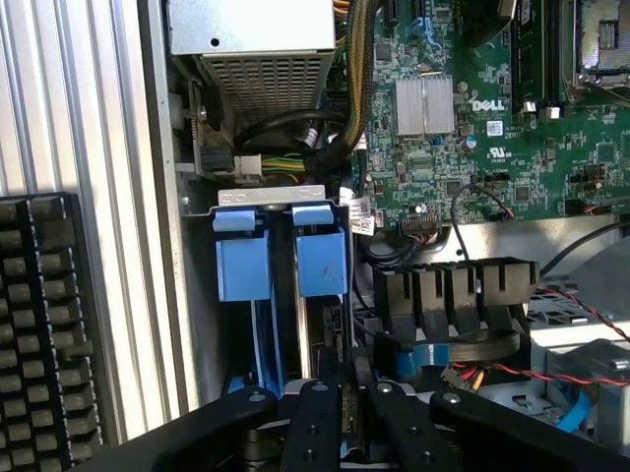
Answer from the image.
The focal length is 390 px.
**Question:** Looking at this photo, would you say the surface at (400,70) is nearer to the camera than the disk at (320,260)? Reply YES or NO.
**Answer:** NO

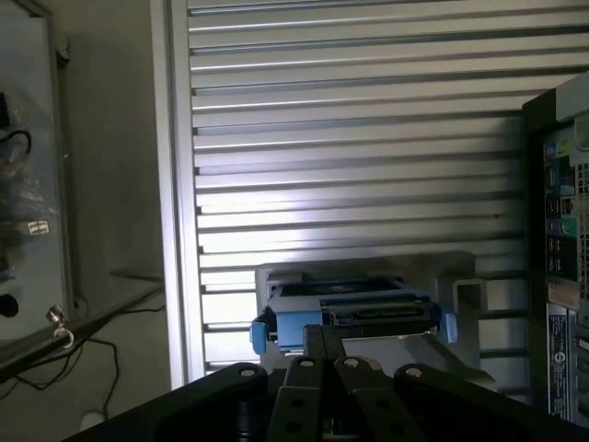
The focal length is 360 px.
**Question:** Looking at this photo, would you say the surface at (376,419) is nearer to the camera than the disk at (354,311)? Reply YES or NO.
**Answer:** YES

